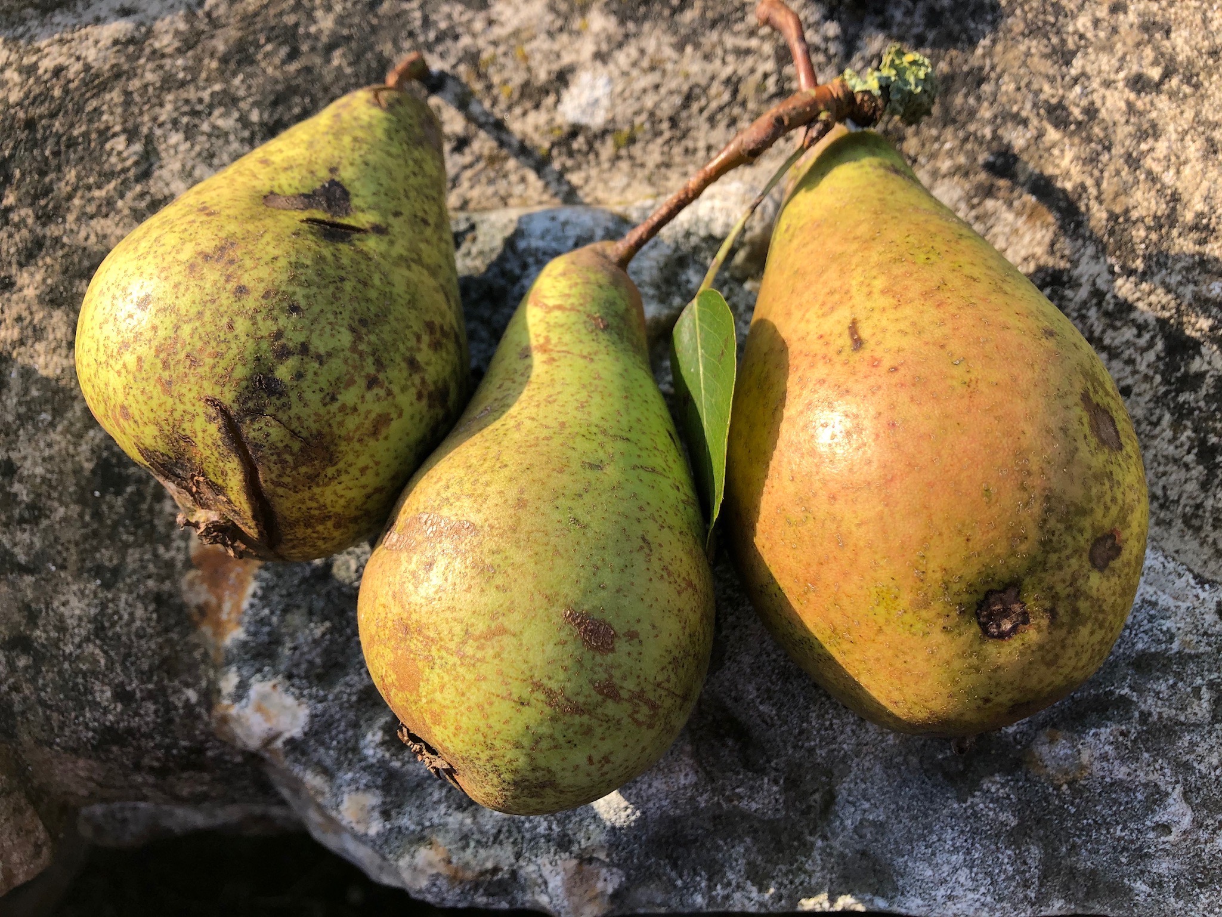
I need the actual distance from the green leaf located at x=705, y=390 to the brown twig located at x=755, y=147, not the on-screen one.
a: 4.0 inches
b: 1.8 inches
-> b
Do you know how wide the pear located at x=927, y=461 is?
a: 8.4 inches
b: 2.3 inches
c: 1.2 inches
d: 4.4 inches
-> b
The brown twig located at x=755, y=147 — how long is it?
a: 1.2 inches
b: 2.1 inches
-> b
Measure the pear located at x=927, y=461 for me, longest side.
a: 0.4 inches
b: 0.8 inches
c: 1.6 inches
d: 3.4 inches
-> d
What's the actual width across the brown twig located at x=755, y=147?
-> 0.2 inches
